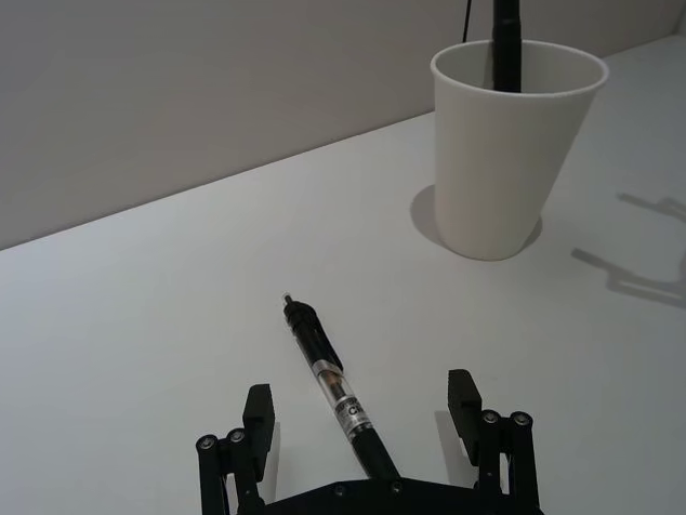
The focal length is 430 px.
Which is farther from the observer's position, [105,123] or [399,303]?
[105,123]

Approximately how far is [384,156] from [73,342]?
279 millimetres

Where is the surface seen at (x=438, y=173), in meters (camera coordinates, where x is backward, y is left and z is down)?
(-0.264, -0.060, -0.052)

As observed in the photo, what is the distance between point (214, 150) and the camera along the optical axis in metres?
0.35

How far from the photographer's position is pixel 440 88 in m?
0.22

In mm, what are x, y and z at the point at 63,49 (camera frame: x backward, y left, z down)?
(-259, 173, -129)

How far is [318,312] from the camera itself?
0.25m

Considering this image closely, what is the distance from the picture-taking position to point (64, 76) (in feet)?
0.87

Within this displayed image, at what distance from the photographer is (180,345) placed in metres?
0.23

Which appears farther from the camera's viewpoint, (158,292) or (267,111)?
(267,111)

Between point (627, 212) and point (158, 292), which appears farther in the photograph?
point (627, 212)

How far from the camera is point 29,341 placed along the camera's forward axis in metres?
0.23

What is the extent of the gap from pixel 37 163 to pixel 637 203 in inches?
17.08

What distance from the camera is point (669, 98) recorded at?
1.518 feet

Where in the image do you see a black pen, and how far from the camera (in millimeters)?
[329, 383], 205 millimeters

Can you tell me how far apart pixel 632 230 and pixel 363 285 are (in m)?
0.20

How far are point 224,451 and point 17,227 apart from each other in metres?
0.26

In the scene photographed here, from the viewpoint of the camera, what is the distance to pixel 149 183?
13.14 inches
